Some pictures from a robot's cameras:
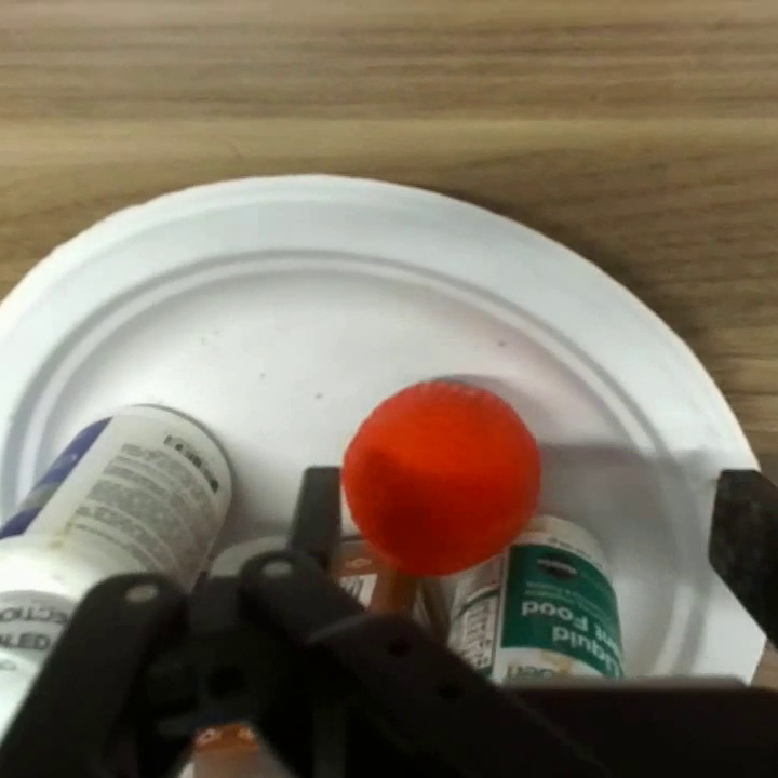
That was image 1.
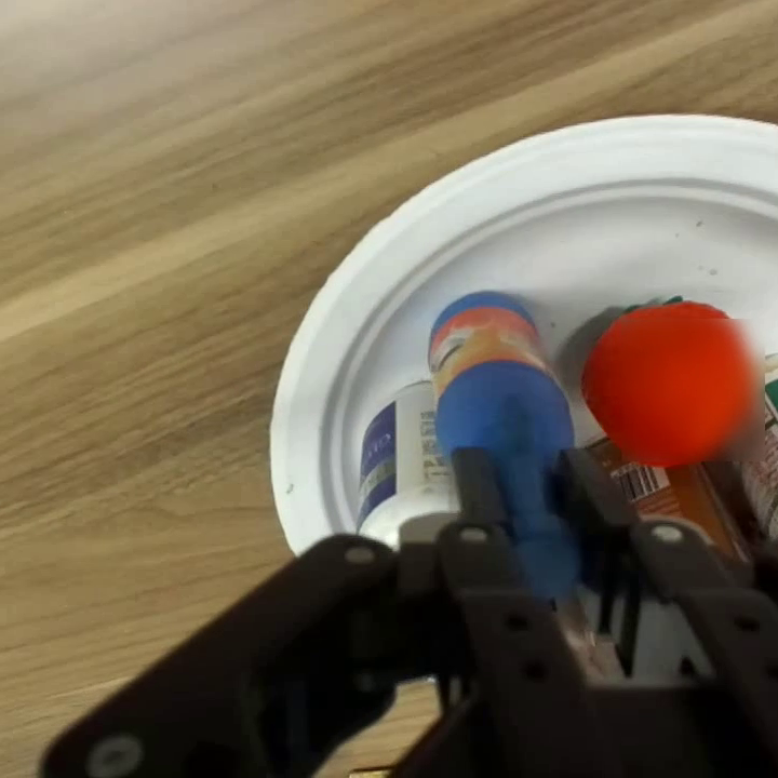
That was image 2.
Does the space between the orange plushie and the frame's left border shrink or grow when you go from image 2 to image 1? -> Shrink
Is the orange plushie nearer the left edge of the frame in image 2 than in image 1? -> No
